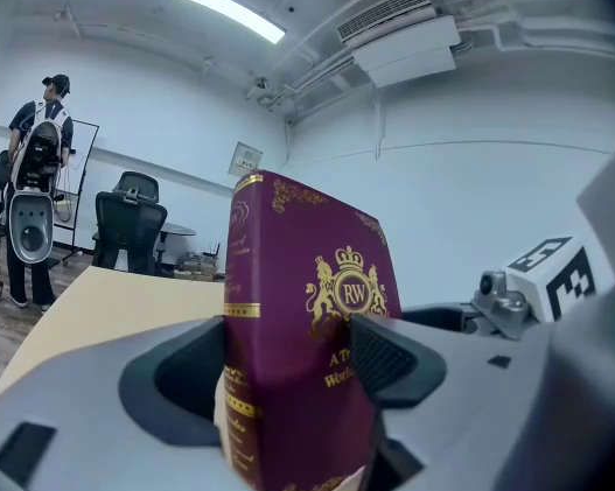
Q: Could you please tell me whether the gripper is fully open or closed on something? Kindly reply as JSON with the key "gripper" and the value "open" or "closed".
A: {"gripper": "closed"}
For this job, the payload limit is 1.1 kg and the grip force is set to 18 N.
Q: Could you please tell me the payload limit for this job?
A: The payload limit for this job is 1.1 kg.
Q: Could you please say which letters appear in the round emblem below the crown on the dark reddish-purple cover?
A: The letters in the emblem are "RW".
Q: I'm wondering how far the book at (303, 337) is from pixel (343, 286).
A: 40 mm
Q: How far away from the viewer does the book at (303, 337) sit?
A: 81 mm
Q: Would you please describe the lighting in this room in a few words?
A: Bright, from an overhead ceiling light
